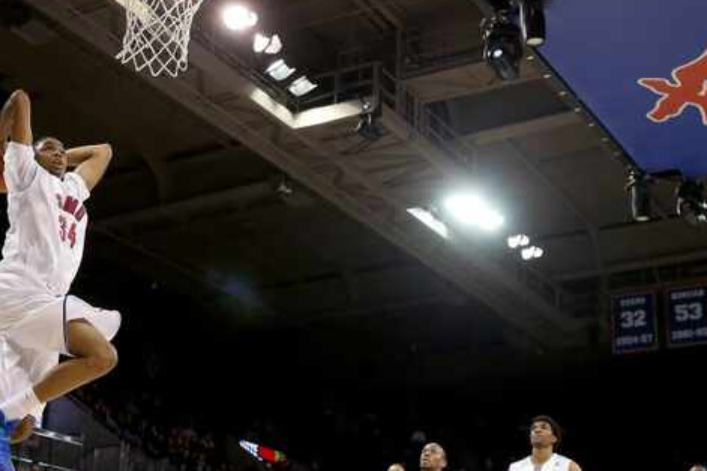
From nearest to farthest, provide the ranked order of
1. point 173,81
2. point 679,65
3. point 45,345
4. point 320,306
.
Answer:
1. point 45,345
2. point 679,65
3. point 173,81
4. point 320,306

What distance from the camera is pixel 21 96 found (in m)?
5.39

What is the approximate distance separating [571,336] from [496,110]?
35.1ft

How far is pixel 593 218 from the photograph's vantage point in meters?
24.2

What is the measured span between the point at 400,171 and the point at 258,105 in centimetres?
329

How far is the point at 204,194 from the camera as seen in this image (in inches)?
922

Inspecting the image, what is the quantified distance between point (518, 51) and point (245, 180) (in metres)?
12.4

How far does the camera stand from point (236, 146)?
72.5 feet

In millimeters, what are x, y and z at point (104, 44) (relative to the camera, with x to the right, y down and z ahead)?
(-3386, -2605, 15425)

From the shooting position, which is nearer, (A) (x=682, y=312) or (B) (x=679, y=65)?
(B) (x=679, y=65)

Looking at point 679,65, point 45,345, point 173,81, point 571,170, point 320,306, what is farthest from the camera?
point 320,306

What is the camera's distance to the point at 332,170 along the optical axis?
65.8ft

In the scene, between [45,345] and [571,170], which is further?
[571,170]

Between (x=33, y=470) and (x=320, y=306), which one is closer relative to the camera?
(x=33, y=470)

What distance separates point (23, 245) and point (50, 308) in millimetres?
347

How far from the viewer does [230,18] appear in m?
16.3

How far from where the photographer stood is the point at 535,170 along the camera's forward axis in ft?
71.9

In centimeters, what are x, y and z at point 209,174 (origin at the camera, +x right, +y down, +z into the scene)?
(-301, -127, 2345)

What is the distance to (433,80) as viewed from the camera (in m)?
17.8

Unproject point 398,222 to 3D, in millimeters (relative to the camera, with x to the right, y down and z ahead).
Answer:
(916, -256, 22296)

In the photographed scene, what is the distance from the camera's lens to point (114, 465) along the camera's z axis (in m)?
20.9

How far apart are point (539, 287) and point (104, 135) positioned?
10693 mm

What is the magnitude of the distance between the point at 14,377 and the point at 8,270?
519mm
